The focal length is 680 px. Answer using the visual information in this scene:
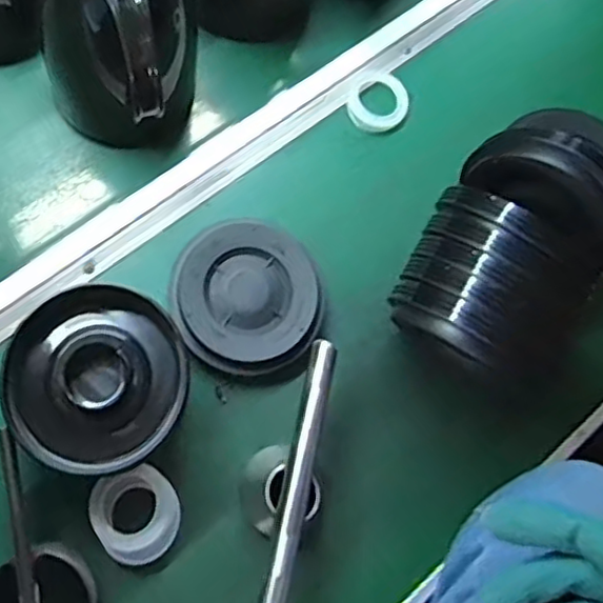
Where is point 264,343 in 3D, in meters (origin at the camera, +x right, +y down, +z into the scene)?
(-0.031, 0.030, 0.540)

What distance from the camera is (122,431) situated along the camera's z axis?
46.6cm

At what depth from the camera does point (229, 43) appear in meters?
0.638

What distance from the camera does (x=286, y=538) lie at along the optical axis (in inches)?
18.72

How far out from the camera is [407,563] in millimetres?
556

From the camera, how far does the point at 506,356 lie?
472mm

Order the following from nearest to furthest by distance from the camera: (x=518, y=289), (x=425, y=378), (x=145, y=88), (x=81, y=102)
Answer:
1. (x=145, y=88)
2. (x=518, y=289)
3. (x=81, y=102)
4. (x=425, y=378)

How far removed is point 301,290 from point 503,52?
1.509ft

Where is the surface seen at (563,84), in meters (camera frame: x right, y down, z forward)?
(0.303, -0.257, 0.809)

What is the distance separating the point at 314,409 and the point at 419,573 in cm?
14.9

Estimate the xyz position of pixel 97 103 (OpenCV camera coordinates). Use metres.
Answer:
(-0.169, -0.163, 0.525)

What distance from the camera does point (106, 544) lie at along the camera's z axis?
19.62 inches

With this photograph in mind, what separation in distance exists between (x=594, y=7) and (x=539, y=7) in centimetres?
5.4

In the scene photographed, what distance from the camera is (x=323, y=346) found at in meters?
0.510

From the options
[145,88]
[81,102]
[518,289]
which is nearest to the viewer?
[145,88]

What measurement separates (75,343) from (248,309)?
0.140 m

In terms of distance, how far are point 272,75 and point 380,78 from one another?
0.133 m

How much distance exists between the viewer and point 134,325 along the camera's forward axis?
486mm

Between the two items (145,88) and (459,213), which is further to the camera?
(459,213)

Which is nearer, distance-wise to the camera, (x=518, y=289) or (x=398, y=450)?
(x=518, y=289)

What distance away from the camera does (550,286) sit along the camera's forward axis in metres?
0.476

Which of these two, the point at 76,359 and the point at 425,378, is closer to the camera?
the point at 76,359

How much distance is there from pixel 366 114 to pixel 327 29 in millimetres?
131
